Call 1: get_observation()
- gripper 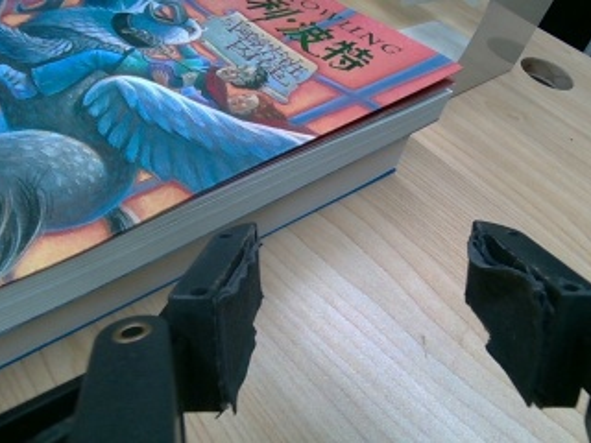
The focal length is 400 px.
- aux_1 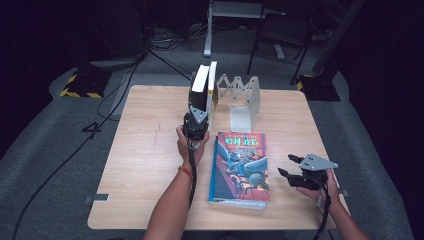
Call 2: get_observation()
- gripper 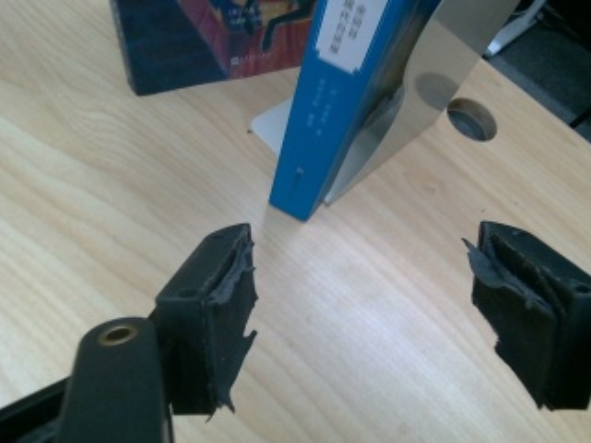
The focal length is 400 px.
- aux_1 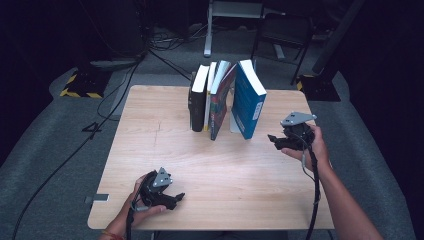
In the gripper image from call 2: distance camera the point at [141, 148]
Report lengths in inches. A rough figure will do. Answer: 10 inches
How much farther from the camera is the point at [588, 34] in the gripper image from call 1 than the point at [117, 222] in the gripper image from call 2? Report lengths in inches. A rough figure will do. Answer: 52 inches
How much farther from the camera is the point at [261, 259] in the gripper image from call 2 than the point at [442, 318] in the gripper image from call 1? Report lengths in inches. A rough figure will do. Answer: 3 inches
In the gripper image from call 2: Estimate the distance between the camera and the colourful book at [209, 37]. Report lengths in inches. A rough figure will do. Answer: 11 inches
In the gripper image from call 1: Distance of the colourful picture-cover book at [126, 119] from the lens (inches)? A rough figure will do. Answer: 6 inches
